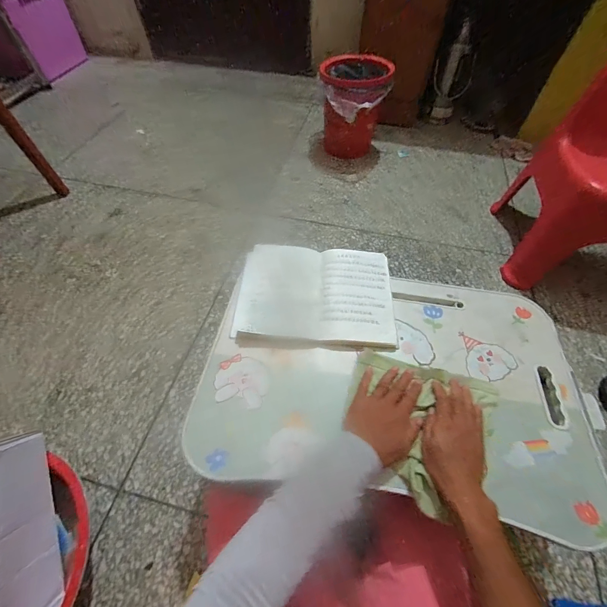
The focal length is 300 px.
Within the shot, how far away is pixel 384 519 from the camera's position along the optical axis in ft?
1.503

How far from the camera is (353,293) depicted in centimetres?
55.3

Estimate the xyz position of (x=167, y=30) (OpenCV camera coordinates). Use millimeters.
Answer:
(-651, -1308, 1431)

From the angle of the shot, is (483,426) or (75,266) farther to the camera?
(75,266)

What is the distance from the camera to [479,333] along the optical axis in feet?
1.740

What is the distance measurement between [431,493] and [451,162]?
3.885ft

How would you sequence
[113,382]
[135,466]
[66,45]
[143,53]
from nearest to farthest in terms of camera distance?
[135,466] → [113,382] → [66,45] → [143,53]

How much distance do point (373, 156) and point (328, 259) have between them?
82.3 cm

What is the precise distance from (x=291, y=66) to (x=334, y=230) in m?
1.035

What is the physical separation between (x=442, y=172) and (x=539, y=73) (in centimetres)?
45.3

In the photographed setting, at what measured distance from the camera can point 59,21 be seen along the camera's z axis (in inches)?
51.70

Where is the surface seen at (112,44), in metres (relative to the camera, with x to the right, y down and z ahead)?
(-0.930, -1.257, 1.451)

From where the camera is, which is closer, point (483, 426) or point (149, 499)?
point (483, 426)

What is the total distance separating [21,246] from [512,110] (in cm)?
177.4

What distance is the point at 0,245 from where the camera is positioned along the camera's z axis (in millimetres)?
903

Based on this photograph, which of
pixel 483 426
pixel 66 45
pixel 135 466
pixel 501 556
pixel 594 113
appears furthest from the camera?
pixel 66 45

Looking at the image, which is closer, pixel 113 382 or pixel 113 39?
pixel 113 382

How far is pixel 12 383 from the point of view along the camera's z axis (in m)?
0.699

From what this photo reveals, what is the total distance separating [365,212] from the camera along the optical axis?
1.036 meters

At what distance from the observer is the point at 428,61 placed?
114.9cm

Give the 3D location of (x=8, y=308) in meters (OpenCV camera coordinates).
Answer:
(-0.784, 0.013, 0.793)

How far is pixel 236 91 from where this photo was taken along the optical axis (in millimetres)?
1408

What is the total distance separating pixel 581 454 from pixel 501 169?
1115 millimetres
